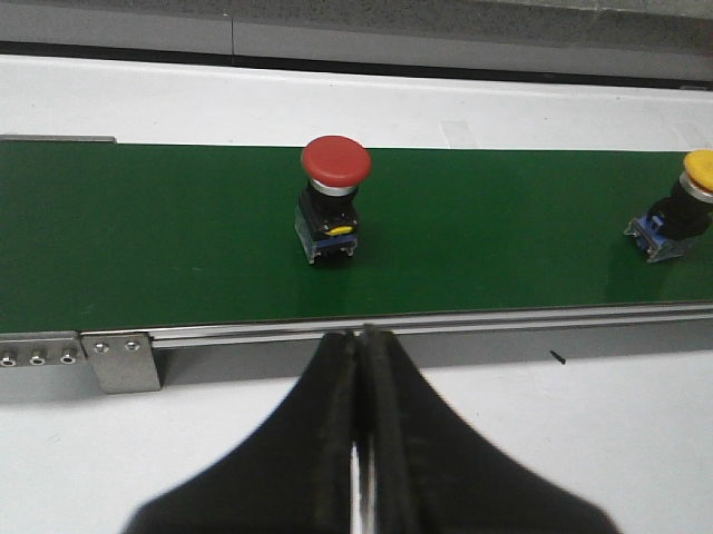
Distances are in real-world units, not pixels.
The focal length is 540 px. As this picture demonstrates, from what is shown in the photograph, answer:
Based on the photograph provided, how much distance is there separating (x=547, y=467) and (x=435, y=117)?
0.353 meters

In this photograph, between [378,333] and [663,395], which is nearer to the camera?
[378,333]

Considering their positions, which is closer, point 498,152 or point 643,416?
point 643,416

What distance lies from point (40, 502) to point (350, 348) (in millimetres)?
277

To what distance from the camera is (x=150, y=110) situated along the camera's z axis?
1.677 feet

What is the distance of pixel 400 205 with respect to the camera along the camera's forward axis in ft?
1.258

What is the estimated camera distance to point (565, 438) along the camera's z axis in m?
0.363

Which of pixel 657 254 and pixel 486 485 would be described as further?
pixel 657 254

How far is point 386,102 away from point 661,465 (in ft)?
1.311

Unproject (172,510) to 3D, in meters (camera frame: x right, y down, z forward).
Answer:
(-0.020, 0.028, 0.058)

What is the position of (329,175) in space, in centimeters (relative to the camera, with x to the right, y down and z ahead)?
(-1.5, -3.5, 28.6)

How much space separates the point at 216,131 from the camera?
0.507 m

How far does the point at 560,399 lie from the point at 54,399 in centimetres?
32.7

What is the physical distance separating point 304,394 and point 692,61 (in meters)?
0.734

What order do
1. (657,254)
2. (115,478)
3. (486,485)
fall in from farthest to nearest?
(657,254) → (115,478) → (486,485)

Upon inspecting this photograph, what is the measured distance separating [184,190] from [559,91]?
0.463m

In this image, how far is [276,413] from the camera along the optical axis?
8.3 centimetres

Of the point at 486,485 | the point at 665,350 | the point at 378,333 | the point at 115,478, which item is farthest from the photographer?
the point at 665,350

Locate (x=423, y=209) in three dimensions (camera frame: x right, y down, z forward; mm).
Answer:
(47, -23, 384)

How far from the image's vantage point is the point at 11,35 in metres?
0.528

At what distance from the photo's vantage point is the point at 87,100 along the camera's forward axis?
0.507 metres

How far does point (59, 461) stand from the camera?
12.19 inches

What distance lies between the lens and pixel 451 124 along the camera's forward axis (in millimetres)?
566
